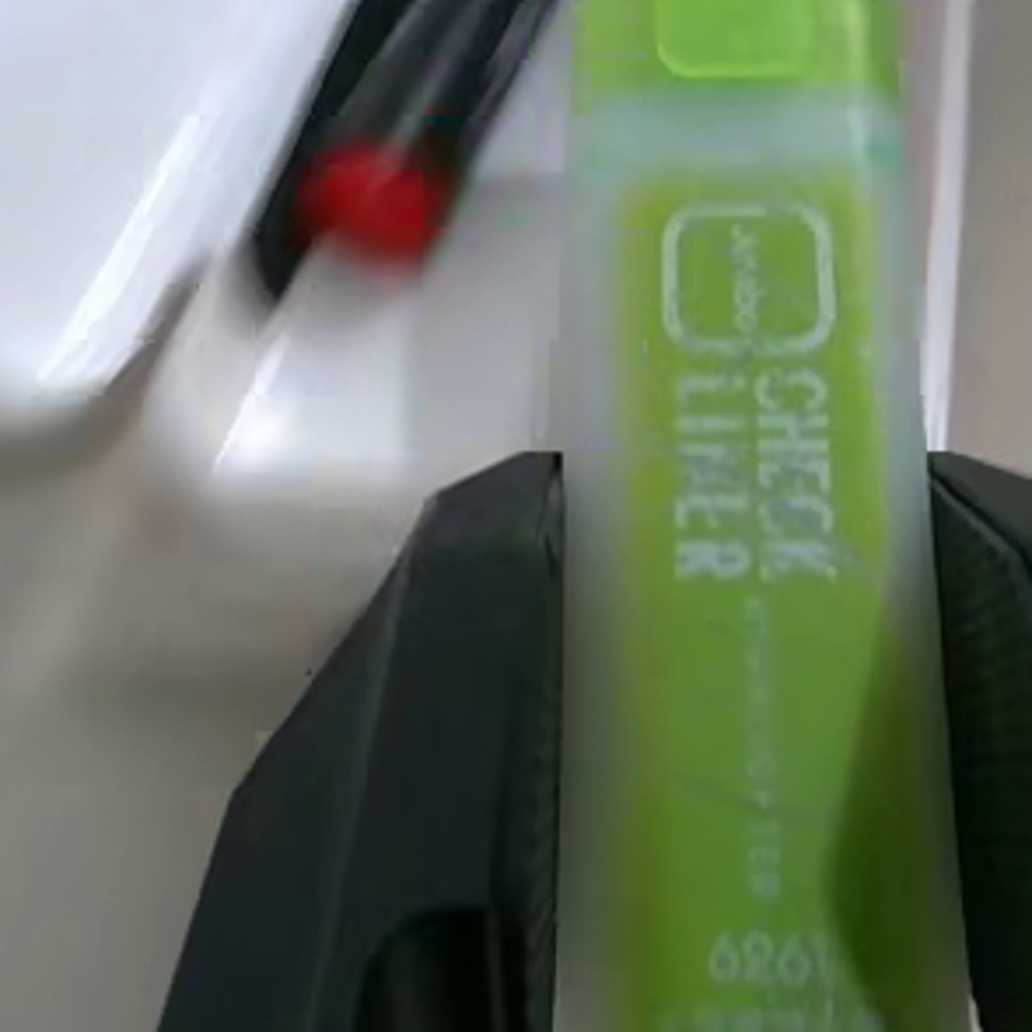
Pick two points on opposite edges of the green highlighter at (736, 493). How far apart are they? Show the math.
True size: about 2.2 cm
Edges: (568, 493), (925, 493)
Apparent size = 925 - 568 = 357 px
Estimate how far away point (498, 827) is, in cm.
6.1
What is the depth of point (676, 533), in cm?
8.3
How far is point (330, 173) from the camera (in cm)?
18.8
